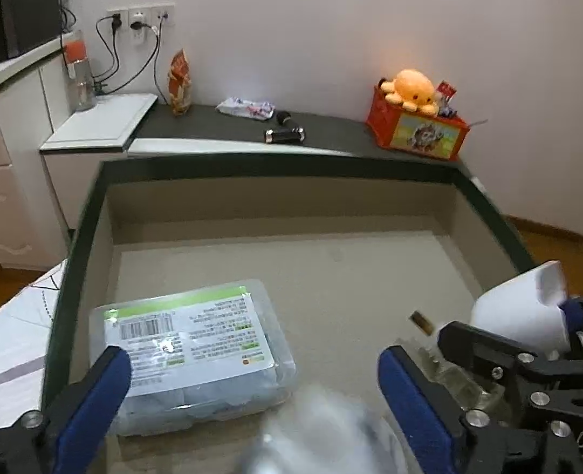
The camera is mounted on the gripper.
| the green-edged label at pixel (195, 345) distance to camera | 13.4cm |
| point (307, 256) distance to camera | 22.9cm |
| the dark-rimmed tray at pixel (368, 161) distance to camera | 23.9cm |
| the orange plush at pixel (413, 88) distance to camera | 95.8cm |
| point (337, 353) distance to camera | 17.9cm |
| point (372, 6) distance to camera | 93.1cm |
